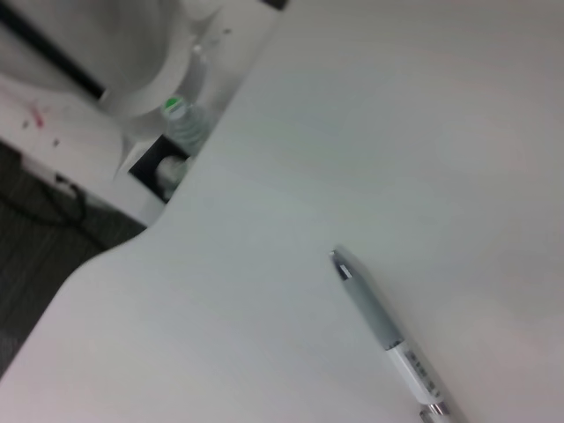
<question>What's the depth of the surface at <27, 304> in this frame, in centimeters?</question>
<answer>108 cm.</answer>
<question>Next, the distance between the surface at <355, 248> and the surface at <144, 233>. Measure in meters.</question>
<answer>0.11 m.</answer>
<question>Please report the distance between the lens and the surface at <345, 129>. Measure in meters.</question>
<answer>0.29 m.</answer>
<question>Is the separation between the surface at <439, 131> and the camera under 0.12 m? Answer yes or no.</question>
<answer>No.</answer>
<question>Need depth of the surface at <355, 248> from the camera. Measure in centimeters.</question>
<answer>28 cm.</answer>
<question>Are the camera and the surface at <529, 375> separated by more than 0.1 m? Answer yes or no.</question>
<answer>Yes.</answer>
